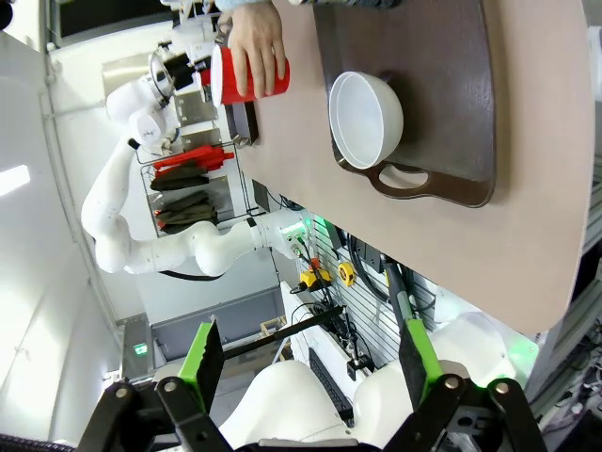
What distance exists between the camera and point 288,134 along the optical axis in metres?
0.721

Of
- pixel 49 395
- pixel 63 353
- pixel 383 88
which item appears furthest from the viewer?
pixel 63 353

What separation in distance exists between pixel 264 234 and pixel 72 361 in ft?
9.987

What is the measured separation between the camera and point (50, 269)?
2.699 metres

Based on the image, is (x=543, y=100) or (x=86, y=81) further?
(x=86, y=81)

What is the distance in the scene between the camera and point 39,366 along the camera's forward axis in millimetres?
2064

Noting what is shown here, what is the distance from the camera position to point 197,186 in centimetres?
418.8

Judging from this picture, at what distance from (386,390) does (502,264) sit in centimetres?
25.2

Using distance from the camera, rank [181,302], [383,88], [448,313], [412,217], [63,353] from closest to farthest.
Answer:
[383,88] → [412,217] → [448,313] → [63,353] → [181,302]

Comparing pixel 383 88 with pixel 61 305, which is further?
pixel 61 305

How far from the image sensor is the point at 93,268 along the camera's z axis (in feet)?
12.435

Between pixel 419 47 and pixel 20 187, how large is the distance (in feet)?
10.860

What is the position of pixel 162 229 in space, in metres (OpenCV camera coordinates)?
(-1.761, -0.054, 3.949)

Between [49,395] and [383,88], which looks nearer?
[383,88]

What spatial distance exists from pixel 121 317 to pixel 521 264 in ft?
17.283

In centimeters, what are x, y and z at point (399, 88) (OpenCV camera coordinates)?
(10.8, -16.7, 35.8)

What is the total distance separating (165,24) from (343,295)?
3.541 m

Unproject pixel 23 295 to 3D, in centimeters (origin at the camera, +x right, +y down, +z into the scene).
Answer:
(-234.4, 51.0, 210.3)

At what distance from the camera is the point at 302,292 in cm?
126.4

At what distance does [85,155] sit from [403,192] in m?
3.921

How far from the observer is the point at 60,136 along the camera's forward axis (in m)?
2.982

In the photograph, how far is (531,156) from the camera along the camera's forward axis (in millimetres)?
234

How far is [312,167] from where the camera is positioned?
0.649 m
